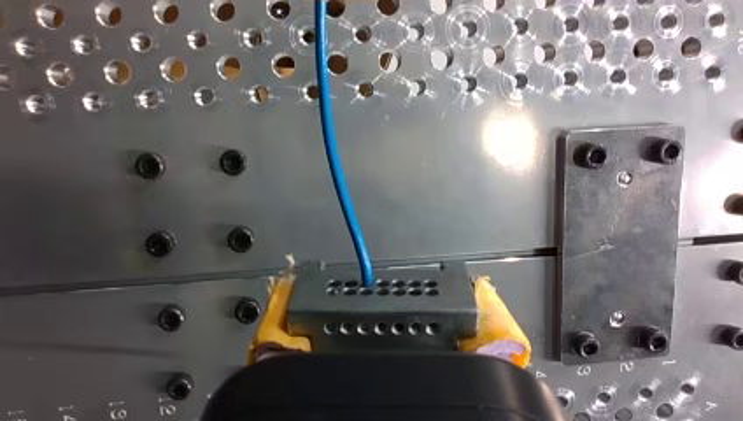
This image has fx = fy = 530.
the black bolted plate actual length = 99 millimetres.
more distant: the grey connector or the black bolted plate = The black bolted plate.
the black bolted plate real width = 50 millimetres.
